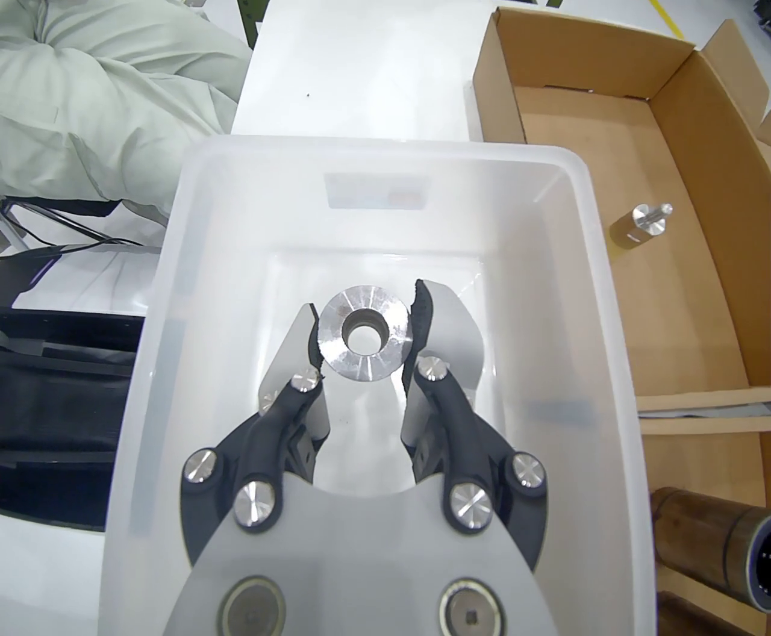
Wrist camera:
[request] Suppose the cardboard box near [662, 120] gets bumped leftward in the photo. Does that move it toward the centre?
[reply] yes
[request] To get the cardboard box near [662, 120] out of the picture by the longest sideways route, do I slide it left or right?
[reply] left
